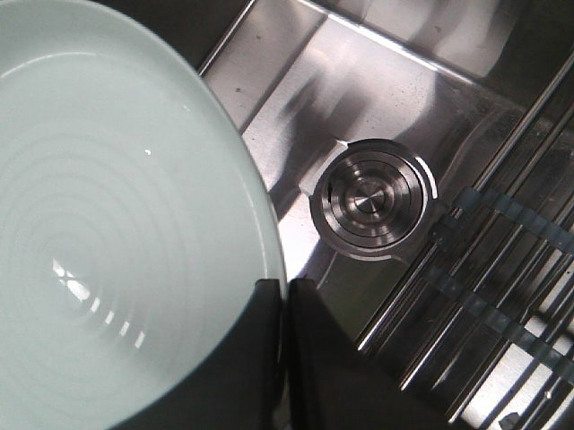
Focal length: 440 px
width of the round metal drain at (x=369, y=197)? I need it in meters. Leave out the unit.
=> 0.122
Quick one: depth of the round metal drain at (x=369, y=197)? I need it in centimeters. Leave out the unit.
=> 44.7
